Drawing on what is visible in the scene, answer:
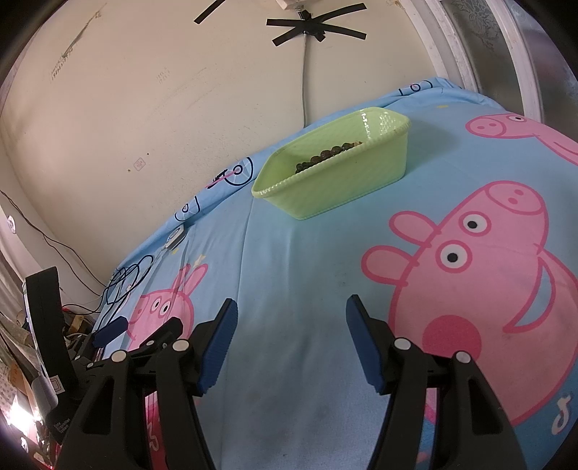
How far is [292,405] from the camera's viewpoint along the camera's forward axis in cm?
10.4

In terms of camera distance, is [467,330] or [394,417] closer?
[394,417]

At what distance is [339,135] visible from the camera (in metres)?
0.295

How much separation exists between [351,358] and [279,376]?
47 mm

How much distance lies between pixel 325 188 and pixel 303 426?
0.184 meters

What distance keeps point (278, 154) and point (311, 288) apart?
0.232m

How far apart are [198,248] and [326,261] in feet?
0.828

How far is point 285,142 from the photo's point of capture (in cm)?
41.3

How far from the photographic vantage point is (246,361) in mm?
143

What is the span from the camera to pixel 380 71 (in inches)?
13.38

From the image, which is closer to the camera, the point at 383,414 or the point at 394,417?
the point at 394,417

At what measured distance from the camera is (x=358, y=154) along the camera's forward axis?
0.543ft

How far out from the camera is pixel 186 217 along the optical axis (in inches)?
18.92

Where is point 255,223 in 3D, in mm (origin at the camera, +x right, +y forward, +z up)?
(-44, 293, 30)

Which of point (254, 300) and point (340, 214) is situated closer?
point (254, 300)

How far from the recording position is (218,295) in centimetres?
22.1

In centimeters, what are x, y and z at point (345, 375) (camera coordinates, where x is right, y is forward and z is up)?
(3.0, 10.4, -7.0)
